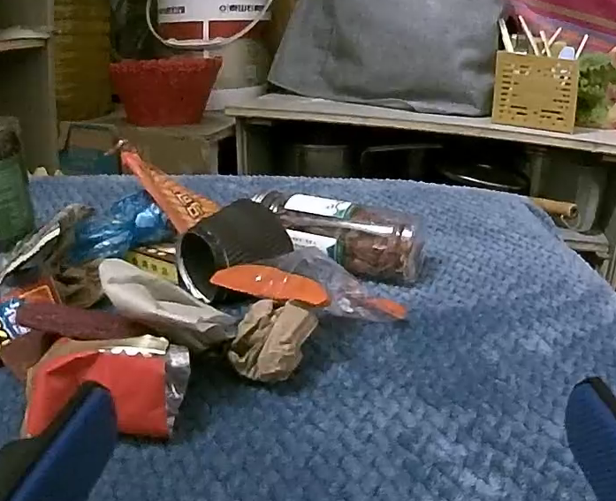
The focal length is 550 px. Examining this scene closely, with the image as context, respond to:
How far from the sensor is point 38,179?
25.62 inches

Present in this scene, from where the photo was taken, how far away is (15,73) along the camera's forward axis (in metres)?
0.938

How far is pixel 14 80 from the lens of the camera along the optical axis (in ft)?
3.098

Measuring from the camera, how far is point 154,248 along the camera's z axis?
44.2 cm

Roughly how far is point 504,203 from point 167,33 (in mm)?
892

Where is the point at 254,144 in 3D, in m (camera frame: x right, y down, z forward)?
(-0.107, -0.207, 1.052)

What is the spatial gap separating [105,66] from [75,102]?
0.143m

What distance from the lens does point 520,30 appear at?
1.163 m

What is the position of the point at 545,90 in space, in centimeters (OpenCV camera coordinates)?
(41.8, -28.0, 86.5)

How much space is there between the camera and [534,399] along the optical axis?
28.2 centimetres

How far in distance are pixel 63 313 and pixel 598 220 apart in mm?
942

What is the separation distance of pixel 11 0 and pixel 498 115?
0.971 metres

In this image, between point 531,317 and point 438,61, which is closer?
point 531,317

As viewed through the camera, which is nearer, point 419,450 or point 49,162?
point 419,450

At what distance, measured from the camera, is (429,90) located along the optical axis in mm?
982

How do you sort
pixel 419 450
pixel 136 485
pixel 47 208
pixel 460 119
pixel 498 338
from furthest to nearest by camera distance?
pixel 460 119
pixel 47 208
pixel 498 338
pixel 419 450
pixel 136 485

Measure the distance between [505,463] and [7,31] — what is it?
1.094 meters

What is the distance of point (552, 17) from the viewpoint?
1.126 metres

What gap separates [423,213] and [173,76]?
620 mm

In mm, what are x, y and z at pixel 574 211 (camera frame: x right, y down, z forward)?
(432, -60, 807)

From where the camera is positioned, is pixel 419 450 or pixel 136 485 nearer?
pixel 136 485

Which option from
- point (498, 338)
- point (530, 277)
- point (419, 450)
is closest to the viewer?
point (419, 450)

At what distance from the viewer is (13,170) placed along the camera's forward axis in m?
0.423
